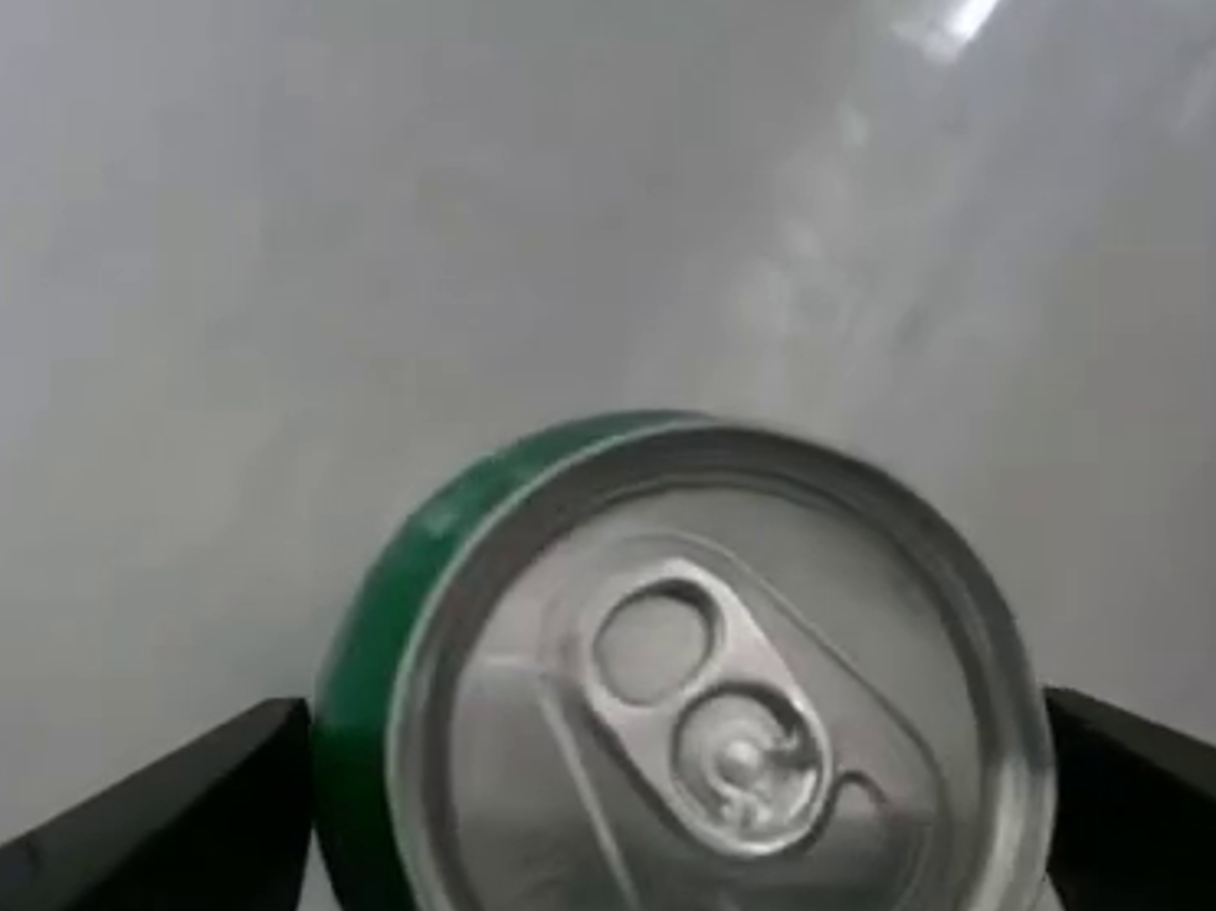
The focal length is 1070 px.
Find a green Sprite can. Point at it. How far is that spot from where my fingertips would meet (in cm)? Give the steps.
Where the fingertips would meet: pixel (673, 766), depth ≈ 10.9 cm
Green Sprite can: pixel (686, 765), depth ≈ 8.8 cm
Ahead = object depth - fingertip depth = 8.8 - 10.9 = -2.1 cm
Right of the fingertips ≈ -0.1 cm
Down from the fingertips ≈ -0.4 cm
Total distance = sqrt(ahead^2 + right^2 + down^2) = sqrt((-2.1)^2 + (-0.1)^2 + (-0.4)^2) = 2.1 cm
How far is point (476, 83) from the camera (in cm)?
22.3
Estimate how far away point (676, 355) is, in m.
0.223
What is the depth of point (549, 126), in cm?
22.5
